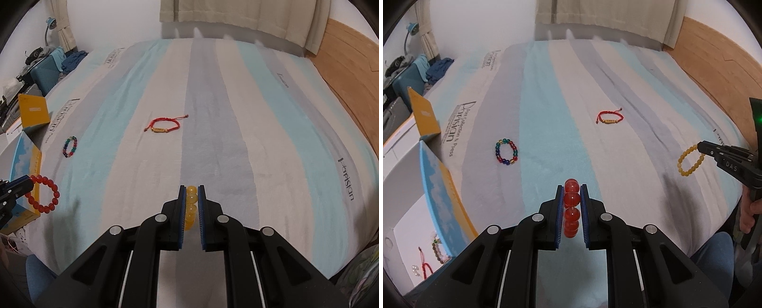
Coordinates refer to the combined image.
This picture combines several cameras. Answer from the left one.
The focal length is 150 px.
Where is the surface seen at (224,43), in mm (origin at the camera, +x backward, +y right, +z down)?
(-748, 211, -742)

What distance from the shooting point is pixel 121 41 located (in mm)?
793

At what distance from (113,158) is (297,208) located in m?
0.418

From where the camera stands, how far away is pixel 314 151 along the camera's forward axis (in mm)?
316

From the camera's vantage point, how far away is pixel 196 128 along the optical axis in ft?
1.144

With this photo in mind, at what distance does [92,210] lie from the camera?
0.226m

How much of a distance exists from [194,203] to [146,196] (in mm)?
155

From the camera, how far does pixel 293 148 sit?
12.60 inches

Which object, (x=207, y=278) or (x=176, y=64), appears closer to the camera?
(x=207, y=278)

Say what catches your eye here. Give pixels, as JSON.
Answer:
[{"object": "yellow bead bracelet", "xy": [190, 208]}, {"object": "teal case", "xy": [45, 73]}]

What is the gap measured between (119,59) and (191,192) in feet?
3.085

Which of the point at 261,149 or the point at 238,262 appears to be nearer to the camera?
the point at 238,262

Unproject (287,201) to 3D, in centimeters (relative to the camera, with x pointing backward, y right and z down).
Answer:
(-24.5, 19.5, 9.7)

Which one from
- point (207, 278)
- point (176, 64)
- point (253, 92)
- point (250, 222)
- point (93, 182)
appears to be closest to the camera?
point (207, 278)

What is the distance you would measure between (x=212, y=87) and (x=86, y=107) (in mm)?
470

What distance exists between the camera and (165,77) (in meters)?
0.513

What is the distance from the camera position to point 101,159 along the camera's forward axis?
290 millimetres

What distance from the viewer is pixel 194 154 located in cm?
30.5
